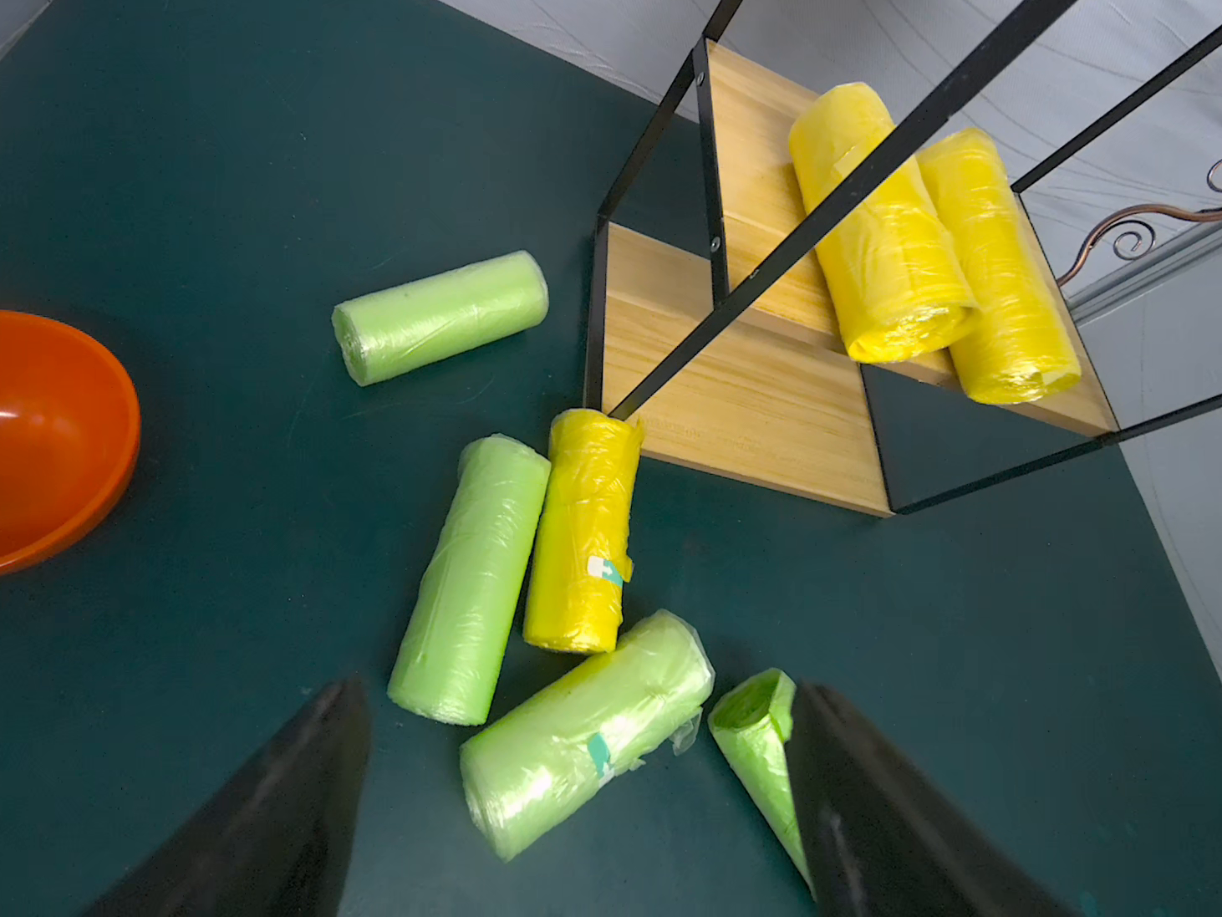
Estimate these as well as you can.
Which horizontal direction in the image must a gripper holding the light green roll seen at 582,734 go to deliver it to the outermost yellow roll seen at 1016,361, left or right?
right

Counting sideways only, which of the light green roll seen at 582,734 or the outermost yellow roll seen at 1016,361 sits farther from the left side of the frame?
the outermost yellow roll

